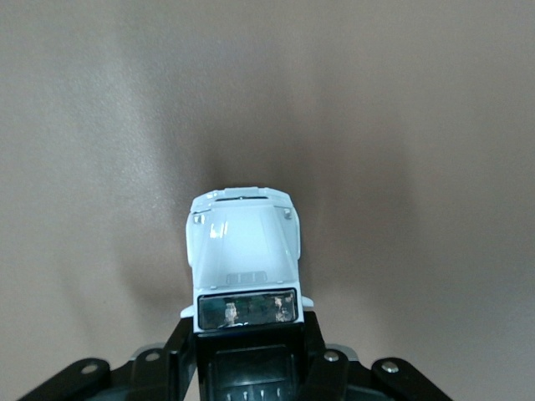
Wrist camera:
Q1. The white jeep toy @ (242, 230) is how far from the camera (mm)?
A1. 138

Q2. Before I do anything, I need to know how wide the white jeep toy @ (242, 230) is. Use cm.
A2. 4.8

